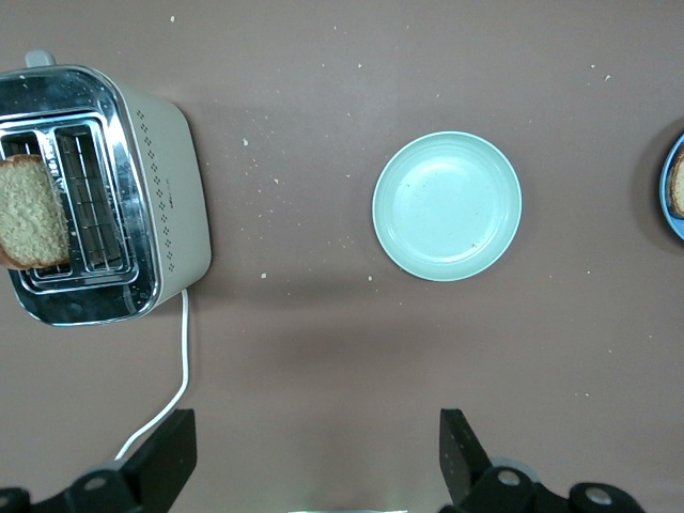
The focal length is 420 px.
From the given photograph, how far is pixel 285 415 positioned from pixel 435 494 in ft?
0.903

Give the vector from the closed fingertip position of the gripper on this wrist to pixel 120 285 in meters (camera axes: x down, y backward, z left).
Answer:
(-0.037, -0.246, 0.214)

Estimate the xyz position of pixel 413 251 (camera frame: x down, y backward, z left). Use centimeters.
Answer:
(-1.3, -57.9, -9.4)

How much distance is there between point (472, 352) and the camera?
0.613 m

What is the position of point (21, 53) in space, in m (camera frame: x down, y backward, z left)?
(-0.271, -0.539, 0.423)

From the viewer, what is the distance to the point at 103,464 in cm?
65.6

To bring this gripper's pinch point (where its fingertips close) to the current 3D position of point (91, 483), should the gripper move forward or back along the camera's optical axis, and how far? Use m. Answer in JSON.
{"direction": "back", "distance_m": 0.062}

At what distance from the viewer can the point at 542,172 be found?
1.845ft

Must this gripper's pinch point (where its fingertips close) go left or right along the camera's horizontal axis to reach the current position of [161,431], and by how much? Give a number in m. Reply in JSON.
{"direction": "left", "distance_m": 0.048}

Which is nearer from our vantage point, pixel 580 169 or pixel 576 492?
pixel 576 492

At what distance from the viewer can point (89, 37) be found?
0.534m

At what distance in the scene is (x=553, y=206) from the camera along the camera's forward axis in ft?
1.874

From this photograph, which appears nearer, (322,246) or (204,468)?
(322,246)

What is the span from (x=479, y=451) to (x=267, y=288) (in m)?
0.501

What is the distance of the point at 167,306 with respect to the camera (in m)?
0.602

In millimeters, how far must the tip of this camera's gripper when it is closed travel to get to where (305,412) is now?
503

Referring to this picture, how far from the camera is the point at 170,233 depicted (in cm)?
44.4

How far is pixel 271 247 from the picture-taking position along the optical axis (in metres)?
0.585

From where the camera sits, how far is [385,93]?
544 mm

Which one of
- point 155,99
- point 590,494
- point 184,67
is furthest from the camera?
point 184,67

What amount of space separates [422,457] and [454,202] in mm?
400

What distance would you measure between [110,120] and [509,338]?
1.864ft

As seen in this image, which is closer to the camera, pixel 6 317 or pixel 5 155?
pixel 5 155

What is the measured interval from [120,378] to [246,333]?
0.210m

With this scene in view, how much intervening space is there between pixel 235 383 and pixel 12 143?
1.336ft

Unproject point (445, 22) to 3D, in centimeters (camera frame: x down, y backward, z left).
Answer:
(-30.5, -52.7, -12.8)

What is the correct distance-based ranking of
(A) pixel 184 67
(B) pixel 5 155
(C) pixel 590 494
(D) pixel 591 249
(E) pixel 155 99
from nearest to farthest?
(C) pixel 590 494 → (B) pixel 5 155 → (E) pixel 155 99 → (A) pixel 184 67 → (D) pixel 591 249
